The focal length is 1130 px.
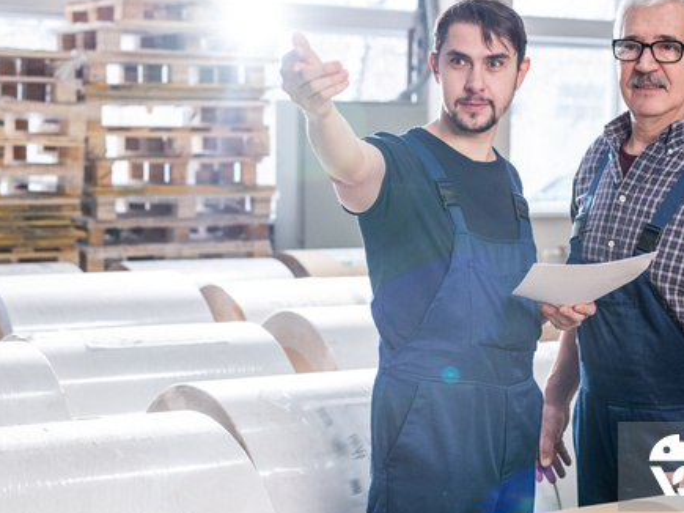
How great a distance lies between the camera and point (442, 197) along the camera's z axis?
2.32 m

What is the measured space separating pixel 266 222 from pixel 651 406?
13.5ft

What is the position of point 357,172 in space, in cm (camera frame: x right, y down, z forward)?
(3, -16, 220)

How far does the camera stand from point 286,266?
5929 millimetres

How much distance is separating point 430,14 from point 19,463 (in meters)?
6.80

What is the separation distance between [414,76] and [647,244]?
6198mm

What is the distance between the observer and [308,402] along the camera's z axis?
2.81 meters

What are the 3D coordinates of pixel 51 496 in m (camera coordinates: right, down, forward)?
(-0.53, 0.44, 2.08)

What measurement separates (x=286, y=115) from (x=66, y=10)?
63.1 inches

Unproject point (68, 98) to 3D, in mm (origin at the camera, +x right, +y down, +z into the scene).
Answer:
(-1438, -831, 5968)

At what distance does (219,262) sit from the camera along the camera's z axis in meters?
5.71

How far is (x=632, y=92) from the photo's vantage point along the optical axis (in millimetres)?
2593

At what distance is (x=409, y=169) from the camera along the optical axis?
2319mm

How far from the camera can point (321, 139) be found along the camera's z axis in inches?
83.9

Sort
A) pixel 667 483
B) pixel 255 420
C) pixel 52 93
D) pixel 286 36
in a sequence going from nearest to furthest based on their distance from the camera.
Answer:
pixel 667 483, pixel 255 420, pixel 52 93, pixel 286 36

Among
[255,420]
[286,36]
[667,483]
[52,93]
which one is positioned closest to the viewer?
[667,483]

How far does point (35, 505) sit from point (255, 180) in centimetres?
453

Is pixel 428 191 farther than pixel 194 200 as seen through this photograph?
No

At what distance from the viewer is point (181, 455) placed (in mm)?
2278

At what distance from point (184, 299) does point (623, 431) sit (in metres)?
2.10

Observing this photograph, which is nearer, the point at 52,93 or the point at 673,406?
the point at 673,406

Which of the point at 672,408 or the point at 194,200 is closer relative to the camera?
the point at 672,408

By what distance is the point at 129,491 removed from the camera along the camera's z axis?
7.04 feet
